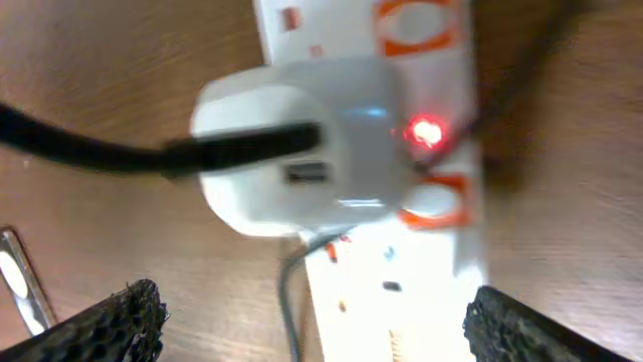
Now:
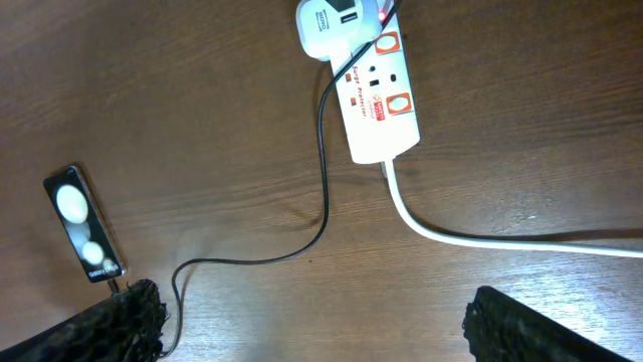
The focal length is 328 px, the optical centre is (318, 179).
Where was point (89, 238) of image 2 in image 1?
[33, 316]
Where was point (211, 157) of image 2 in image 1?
[142, 276]
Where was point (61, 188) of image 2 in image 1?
[1, 254]
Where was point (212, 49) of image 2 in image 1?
[128, 117]
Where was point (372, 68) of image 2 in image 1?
[389, 253]
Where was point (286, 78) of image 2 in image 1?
hidden
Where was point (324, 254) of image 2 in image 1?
out of view
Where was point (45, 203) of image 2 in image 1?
out of view
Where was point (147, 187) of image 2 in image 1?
[79, 283]
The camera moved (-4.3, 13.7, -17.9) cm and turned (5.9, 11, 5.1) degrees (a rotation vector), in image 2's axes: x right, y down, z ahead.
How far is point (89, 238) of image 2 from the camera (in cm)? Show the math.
In image 1: (33, 316)
Lens distortion: small
Without the rotation = (33, 316) rotated by (-5.9, -11, -5.1) degrees = (-107, 432)
Parallax in x = -107 - 89 = -196 px
Pixels from centre = -107 - 318 = -425 px
Depth = (focal length × move right - pixels from centre × move ahead) / parallax = (328 × (-4.3) - (-425) × (-17.9)) / (-196) = (-1410.4 - 7607.5) / (-196) = -9017.9 / (-196) = 46.0 cm
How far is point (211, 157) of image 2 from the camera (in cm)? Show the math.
In image 1: (142, 276)
Lens distortion: small
Without the rotation = (142, 276) rotated by (-5.9, -11, -5.1) degrees = (53, 352)
Parallax in y = 352 - 157 = 195 px
Pixels from centre = 352 - 179 = 173 px
Depth = (focal length × move down - pixels from centre × move ahead) / parallax = (328 × 13.7 - 173 × (-17.9)) / 195 = (4493.6 - (-3096.7)) / 195 = 7590.3 / 195 = 38.9 cm
